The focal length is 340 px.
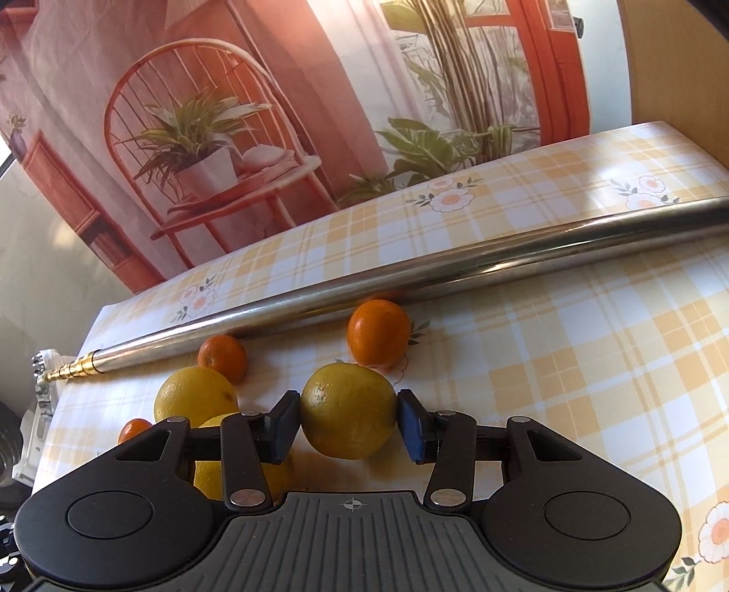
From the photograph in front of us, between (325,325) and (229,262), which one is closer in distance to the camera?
(325,325)

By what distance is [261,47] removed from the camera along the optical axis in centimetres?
39.7

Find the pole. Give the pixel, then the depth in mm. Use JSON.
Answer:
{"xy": [456, 273], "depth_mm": 189}

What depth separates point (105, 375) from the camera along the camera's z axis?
13.41 inches

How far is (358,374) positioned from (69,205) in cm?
95.7

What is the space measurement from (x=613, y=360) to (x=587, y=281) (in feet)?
0.181

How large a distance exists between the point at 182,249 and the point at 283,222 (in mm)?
291

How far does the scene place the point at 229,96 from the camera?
46.8 cm

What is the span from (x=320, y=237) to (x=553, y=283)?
213mm

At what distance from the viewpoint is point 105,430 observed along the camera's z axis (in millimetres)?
277

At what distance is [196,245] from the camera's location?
2.474 feet

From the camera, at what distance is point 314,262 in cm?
29.4

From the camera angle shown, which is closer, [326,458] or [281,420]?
[281,420]

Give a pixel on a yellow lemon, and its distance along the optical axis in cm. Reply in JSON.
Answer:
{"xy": [347, 409], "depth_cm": 12.5}

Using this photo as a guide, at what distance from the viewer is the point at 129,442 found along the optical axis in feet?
0.225

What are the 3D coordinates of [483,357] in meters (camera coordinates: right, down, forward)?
(0.072, 0.021, 0.174)

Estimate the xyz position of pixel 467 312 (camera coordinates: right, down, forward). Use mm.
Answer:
(70, -4, 196)

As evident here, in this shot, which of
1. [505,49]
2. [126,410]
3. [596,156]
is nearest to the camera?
[596,156]

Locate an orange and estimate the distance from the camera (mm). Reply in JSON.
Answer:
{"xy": [377, 332], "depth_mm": 181}

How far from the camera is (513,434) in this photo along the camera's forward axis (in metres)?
0.077
